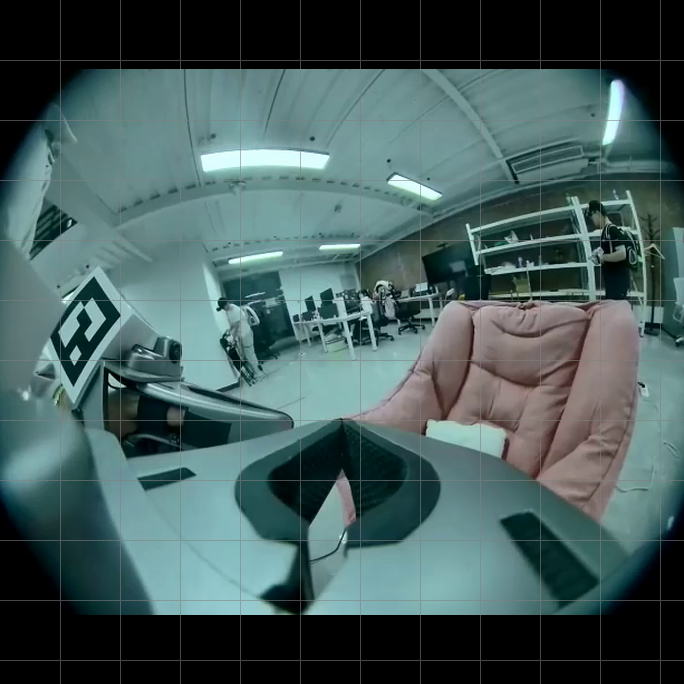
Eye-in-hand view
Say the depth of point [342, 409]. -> 5.2 feet.
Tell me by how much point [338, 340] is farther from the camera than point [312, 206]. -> 3.5 feet.
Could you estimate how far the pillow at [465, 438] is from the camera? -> 1.2 feet.
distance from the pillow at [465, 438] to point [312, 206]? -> 11.7 feet.
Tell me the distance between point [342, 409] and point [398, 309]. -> 8.9 feet.
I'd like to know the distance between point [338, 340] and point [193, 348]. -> 8.8 feet.
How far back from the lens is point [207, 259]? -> 8.9 feet.
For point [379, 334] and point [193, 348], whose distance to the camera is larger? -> Point [379, 334].
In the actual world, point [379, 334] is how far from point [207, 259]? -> 13.0 feet.
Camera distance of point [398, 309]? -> 11.7 feet.
